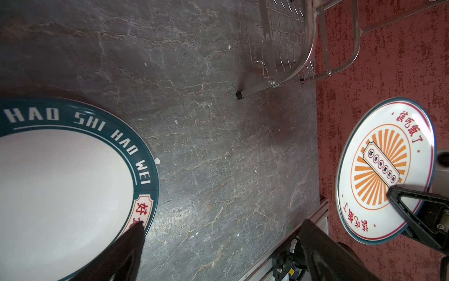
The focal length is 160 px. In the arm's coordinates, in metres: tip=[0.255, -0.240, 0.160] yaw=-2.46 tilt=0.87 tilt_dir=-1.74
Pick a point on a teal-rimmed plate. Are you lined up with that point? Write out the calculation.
Teal-rimmed plate: at (80, 180)
Spot straight below the gripper: (151, 188)
Offset right in the image ~ -0.066 m
Offset up in the image ~ 0.015 m
Image right, in the arm's axes = (cos(yaw), sin(yaw)) = (cos(-2.46), sin(-2.46)) = (-0.777, -0.630)
Image up, in the arm's axes = (-sin(yaw), cos(yaw)) = (0.630, -0.777)
Move = offset right * image right + offset up * image up = -0.066 * (-0.777, -0.630) + 0.015 * (0.630, -0.777) = (0.061, 0.030) m
Goal = tip + move = (0.255, -0.240) + (0.061, 0.030) = (0.316, -0.210) m
Length of the move = sqrt(0.061**2 + 0.030**2) = 0.068 m
Lined up (within 0.02 m)? 0.068 >= 0.02, so no
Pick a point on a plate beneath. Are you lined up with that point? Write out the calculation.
Plate beneath: at (389, 152)
Spot straight below the gripper: (151, 188)
Offset right in the image ~ 0.245 m
Offset up in the image ~ 0.040 m
Image right, in the arm's axes = (cos(yaw), sin(yaw)) = (cos(-2.46), sin(-2.46)) = (-0.777, -0.630)
Image up, in the arm's axes = (-sin(yaw), cos(yaw)) = (0.630, -0.777)
Move = offset right * image right + offset up * image up = 0.245 * (-0.777, -0.630) + 0.040 * (0.630, -0.777) = (-0.165, -0.185) m
Goal = tip + move = (0.255, -0.240) + (-0.165, -0.185) = (0.090, -0.425) m
Length of the move = sqrt((-0.165)**2 + (-0.185)**2) = 0.248 m
Lined up (within 0.02 m)? 0.248 >= 0.02, so no
